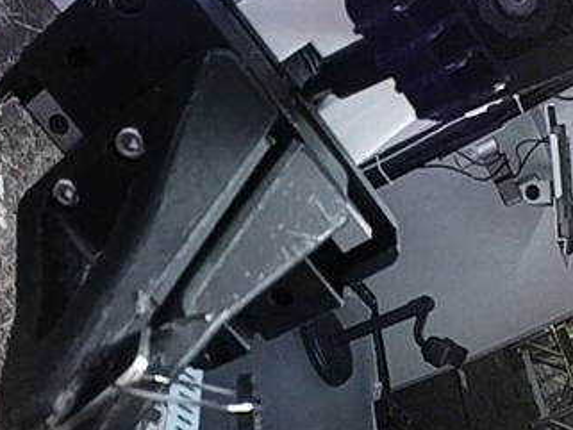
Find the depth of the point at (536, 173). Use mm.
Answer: 899 millimeters
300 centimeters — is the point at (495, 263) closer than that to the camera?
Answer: yes
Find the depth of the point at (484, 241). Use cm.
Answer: 122.9 centimeters
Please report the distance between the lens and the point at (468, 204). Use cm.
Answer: 115.2 centimeters
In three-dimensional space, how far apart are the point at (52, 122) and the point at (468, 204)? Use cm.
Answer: 108.5 centimeters
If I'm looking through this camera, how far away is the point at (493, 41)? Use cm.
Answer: 10.7 centimeters
